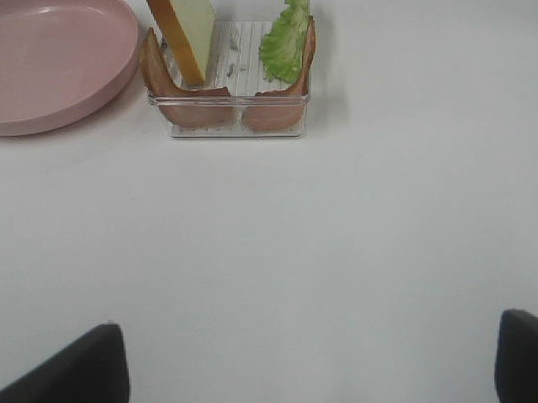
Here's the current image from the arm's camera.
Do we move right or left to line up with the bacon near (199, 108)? For the bacon near (199, 108), it's left.
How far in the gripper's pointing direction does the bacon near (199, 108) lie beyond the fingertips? Close to 32.1 cm.
